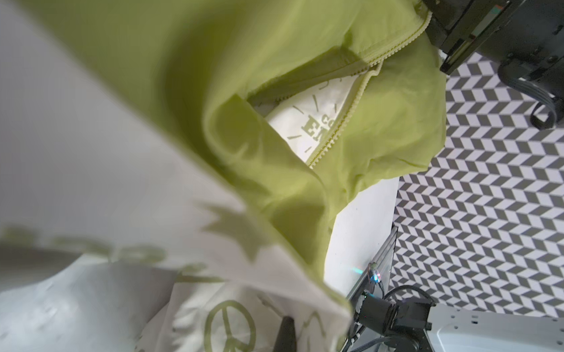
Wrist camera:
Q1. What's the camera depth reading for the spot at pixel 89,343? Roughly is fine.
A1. 107 millimeters, roughly.

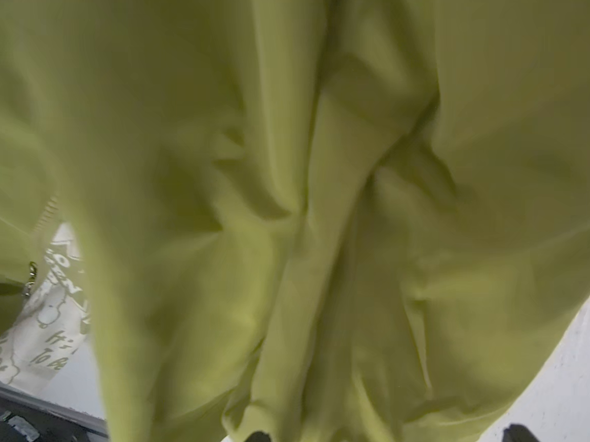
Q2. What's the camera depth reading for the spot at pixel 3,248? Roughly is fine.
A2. 300 millimeters, roughly.

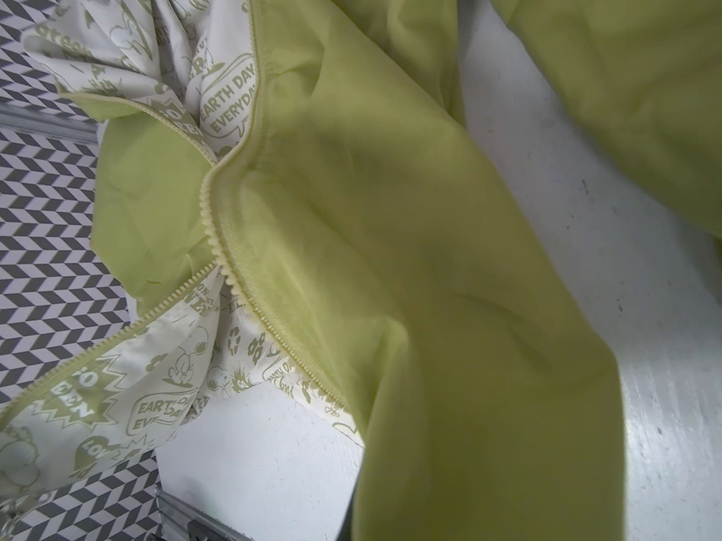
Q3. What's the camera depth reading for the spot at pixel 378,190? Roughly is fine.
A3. 153 millimeters, roughly.

